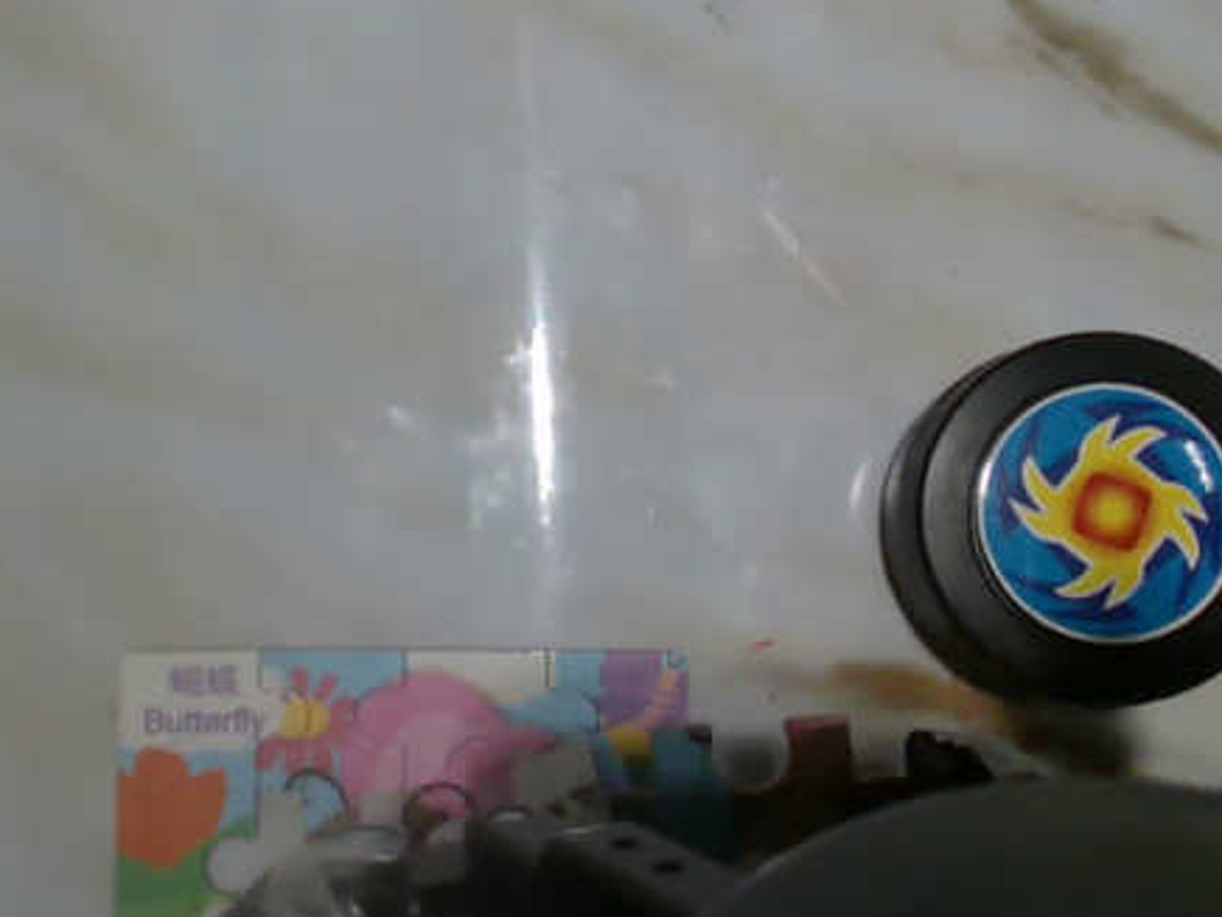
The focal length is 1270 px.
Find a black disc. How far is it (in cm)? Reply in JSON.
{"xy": [1086, 528], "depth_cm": 24.3}
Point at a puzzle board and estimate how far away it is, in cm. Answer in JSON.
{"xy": [270, 738], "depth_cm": 27.1}
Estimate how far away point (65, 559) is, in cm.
27.6
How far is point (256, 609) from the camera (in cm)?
27.4
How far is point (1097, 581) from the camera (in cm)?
24.2
